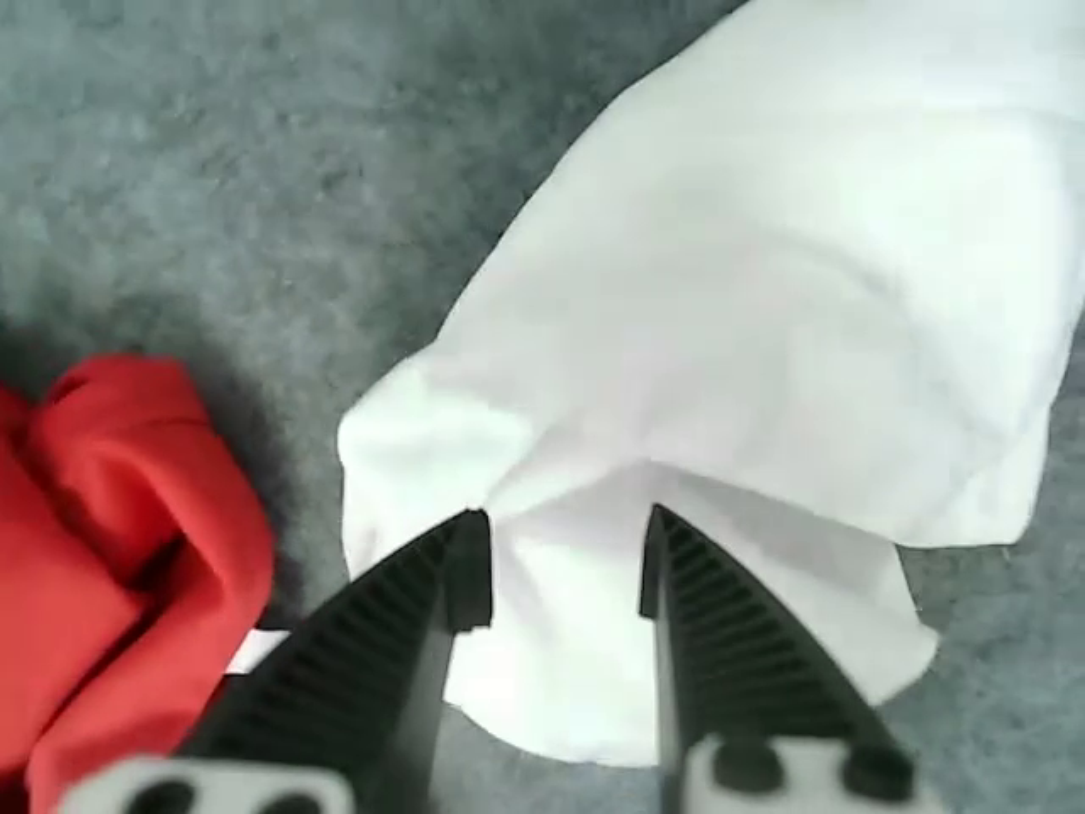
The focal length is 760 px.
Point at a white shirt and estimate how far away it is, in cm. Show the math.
Location: (763, 289)
Edges: (375, 383), (1058, 383)
Size in the image = 1058 - 375 = 683 px
Actual size ~ 16.7 cm
Depth = focal length * actual size / size in the image = 760 * 16.7 / 683 = 18.6 cm
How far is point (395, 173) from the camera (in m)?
0.193
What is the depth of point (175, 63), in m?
0.188
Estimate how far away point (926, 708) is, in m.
0.231
